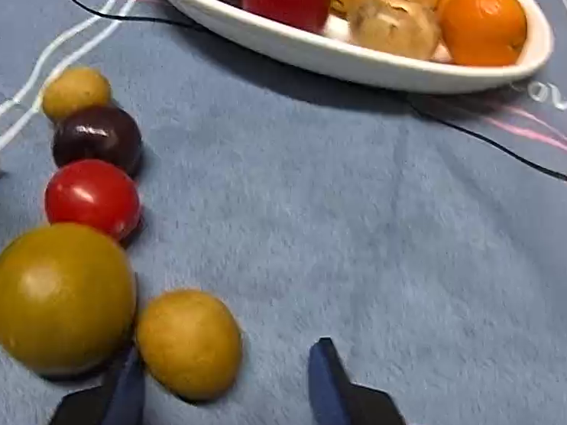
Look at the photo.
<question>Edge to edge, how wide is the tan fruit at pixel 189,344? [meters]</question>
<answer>0.030m</answer>
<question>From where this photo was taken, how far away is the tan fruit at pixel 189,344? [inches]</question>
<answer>4.3in</answer>
